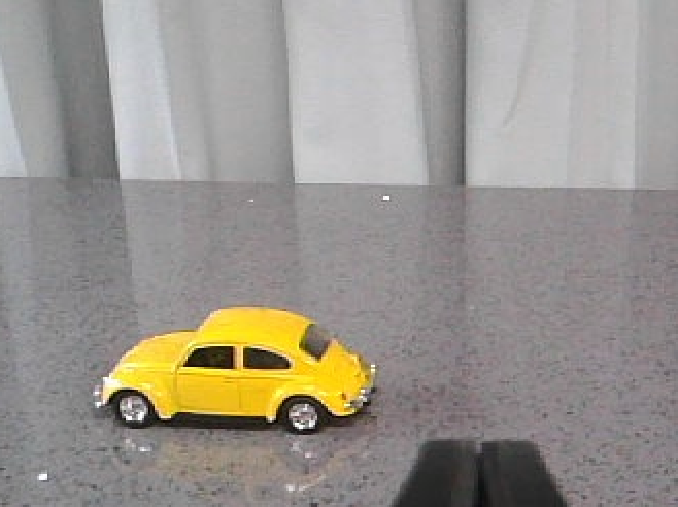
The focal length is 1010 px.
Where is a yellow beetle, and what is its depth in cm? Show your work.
Pixel: (266, 363)
Edges: (117, 363), (375, 373)
Span in pixels = sqrt((375 - 117)^2 + (373 - 363)^2) = 258 px
Actual span ≈ 10.4 cm
Depth = focal length * actual span / span in pixels = 1010 * 10.4 / 258 = 40.7 cm
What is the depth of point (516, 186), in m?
0.757
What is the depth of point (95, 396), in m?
0.427
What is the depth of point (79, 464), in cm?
38.4
